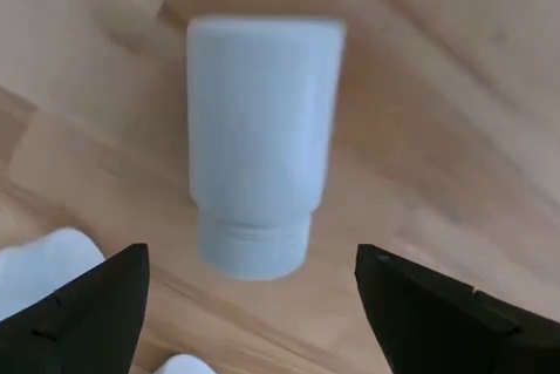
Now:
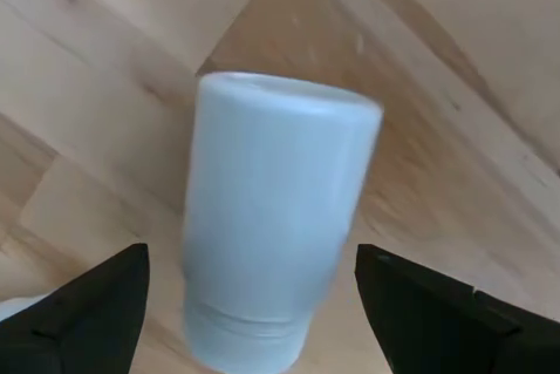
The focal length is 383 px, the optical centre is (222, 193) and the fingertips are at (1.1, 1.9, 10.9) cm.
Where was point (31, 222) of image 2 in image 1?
[17, 176]
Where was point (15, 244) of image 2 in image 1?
[6, 199]
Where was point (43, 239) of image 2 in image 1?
[32, 191]
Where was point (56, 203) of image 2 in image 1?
[41, 155]
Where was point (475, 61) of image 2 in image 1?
out of view
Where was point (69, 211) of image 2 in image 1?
[54, 161]
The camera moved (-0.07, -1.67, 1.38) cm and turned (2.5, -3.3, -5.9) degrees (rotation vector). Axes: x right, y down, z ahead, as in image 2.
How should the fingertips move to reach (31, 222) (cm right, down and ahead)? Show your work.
In image 1: (17, 176)
Lens distortion: small
Corrected for the turn = (17, 176) rotated by (-2.5, 3.3, 5.9) degrees = (47, 174)
Parallax in y = 174 - 222 = -48 px
Pixels from centre = 174 - 193 = -19 px
Depth = (focal length × move down - pixels from centre × move ahead) / parallax = (383 × (-1.67) - (-19) × 1.38) / (-48) = (-639.61 - (-26.22)) / (-48) = -613.39 / (-48) = 12.8 cm
Right of the camera = (x - centre x) × depth / focal length = (31 - 222) × 12.8 / 383 = -6.4 cm
Down from the camera = (y - centre y) × depth / focal length = (222 - 193) × 12.8 / 383 = 1.0 cm
Offset = (right, down, depth) - fingertips = (-6.4, 1.0, 12.8) - (1.1, 1.9, 10.9) = (-7.5, -0.9, 1.9) cm
Would the fingertips close on that exact spot? no
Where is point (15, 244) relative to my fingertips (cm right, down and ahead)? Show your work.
In image 1: (6, 199)
Lens distortion: small
Corrected for the turn = (6, 199) rotated by (-2.5, 3.3, 5.9) degrees = (34, 195)
Parallax in y = 195 - 244 = -49 px
Pixels from centre = 195 - 193 = 2 px
Depth = (focal length × move down - pixels from centre × move ahead) / parallax = (383 × (-1.67) - 2 × 1.38) / (-49) = (-639.61 - 2.76) / (-49) = -642.37 / (-49) = 13.1 cm
Right of the camera = (x - centre x) × depth / focal length = (15 - 222) × 13.1 / 383 = -7.1 cm
Down from the camera = (y - centre y) × depth / focal length = (244 - 193) × 13.1 / 383 = 1.7 cm
Offset = (right, down, depth) - fingertips = (-7.1, 1.7, 13.1) - (1.1, 1.9, 10.9) = (-8.2, -0.2, 2.2) cm
Would the fingertips close on that exact spot? no
